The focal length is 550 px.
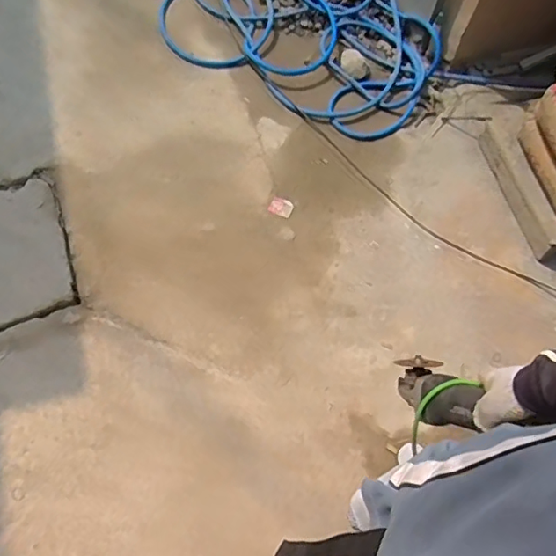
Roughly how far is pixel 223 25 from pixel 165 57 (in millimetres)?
252

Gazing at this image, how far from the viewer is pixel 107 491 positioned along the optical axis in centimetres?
140.4

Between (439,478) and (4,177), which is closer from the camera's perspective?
(439,478)

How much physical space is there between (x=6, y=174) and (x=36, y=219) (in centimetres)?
22.8

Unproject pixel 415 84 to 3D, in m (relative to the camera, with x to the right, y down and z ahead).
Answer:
(0.480, -0.674, 1.904)

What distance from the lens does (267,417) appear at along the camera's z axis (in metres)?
1.488

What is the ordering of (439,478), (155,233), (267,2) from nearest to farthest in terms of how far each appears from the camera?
(439,478) → (155,233) → (267,2)

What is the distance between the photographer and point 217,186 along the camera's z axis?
177.1cm

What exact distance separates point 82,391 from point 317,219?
86.9 centimetres

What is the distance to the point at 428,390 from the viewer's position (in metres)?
0.819

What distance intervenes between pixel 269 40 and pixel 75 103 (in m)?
0.736

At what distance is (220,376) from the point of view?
1.542m

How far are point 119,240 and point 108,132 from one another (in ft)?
1.418

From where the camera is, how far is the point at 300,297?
5.429ft

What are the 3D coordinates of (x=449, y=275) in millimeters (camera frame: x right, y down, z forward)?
(521, -7, 1662)

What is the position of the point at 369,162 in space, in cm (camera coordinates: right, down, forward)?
(30.7, -38.6, 182.2)

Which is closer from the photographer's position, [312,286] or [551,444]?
[551,444]

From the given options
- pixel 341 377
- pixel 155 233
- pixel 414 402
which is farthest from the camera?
pixel 155 233

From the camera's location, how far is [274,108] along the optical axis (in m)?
1.906

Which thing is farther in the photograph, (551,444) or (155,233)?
(155,233)

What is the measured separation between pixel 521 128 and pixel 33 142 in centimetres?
159.7

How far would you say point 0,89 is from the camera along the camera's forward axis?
1.962 metres

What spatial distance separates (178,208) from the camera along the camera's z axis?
1.750 meters
